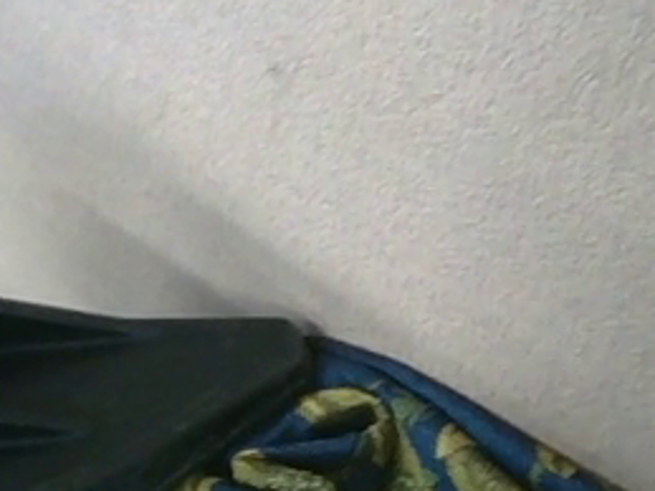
From the camera, how far is the point at <56, 117>?
A) 8.6 inches B) 4.2 inches
Answer: A)
how far away is the point at <231, 385> from the camera in this shot
A) 18.9 inches B) 11.3 inches C) 6.7 inches
Answer: C)
Would the point at <183, 223> be more than 10 inches from the camera in this shot?
A) No B) Yes
Answer: A)
